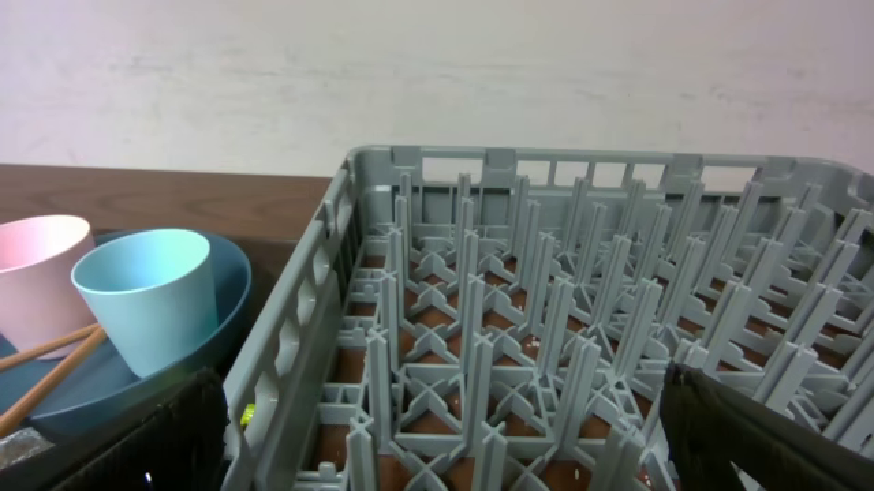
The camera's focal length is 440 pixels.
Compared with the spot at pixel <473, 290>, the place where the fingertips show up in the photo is lower.
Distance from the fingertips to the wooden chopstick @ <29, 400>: 26.2 centimetres.
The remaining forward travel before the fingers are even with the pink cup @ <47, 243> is 20.8 centimetres.
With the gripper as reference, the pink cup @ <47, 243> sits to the left.
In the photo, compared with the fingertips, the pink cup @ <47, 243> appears higher.
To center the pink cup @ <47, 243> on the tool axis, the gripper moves 27.4 centimetres left and 5.7 centimetres down.
